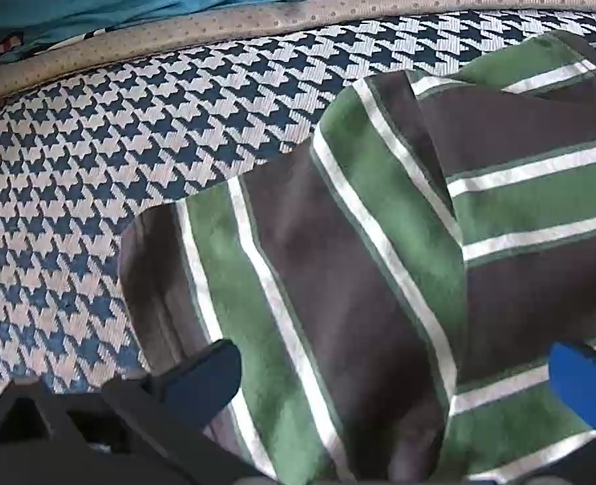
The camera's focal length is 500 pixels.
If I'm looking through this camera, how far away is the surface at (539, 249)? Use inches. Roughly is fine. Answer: 7 inches
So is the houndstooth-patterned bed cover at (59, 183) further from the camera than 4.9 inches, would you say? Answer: yes
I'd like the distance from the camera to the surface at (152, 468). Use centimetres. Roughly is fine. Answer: 7 centimetres
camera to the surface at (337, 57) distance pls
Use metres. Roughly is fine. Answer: 0.27 metres
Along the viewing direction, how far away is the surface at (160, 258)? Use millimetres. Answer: 225 millimetres
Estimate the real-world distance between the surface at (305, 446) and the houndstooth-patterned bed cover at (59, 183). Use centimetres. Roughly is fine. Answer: 22 centimetres
